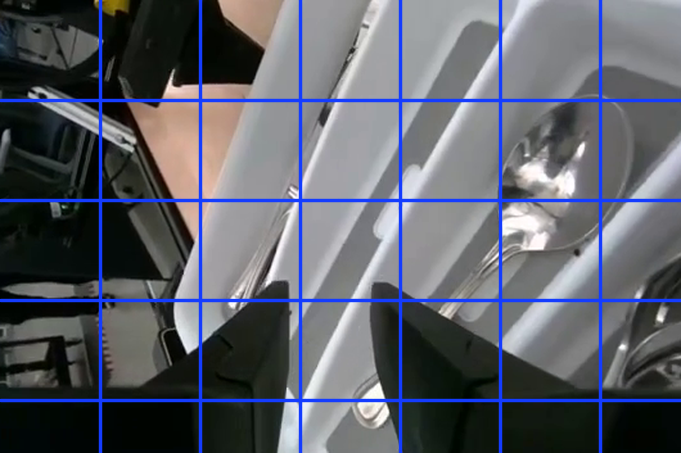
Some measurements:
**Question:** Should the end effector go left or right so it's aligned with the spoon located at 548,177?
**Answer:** Right.

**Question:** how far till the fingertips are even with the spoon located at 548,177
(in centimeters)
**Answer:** Approx. 4.3 cm.

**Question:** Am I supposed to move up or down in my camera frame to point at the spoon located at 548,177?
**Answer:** Up.

